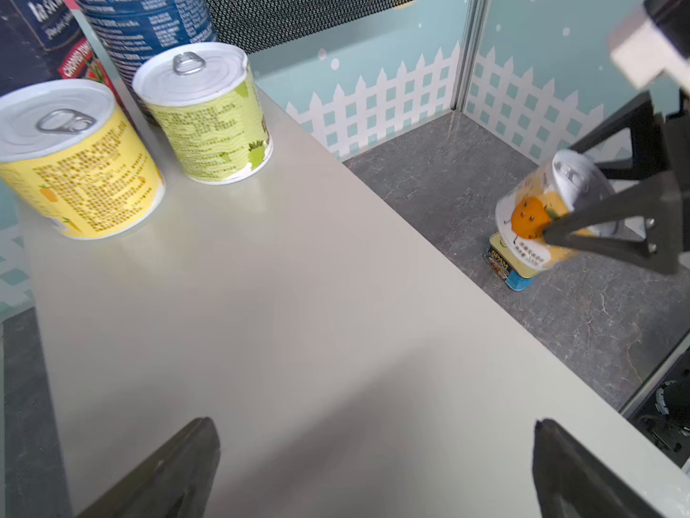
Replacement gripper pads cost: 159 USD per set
depth from camera for the short yellow-label can @ (x=536, y=214)
(Unit: cm)

24.1 cm

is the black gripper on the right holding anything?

Yes, it's holding a small can with an orange cartoon fruit on the label.

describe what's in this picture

Several cans stand at the back of a light grey surface, while a black gripper off to the right has a can with an orange cartoon fruit on it, in front of blue panels with a white picket fence print.

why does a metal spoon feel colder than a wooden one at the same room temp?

Metal conducts heat away from your hand faster than wood does.

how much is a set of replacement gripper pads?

159 USD

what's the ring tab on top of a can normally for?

It's pulled to open the lid without a can opener.

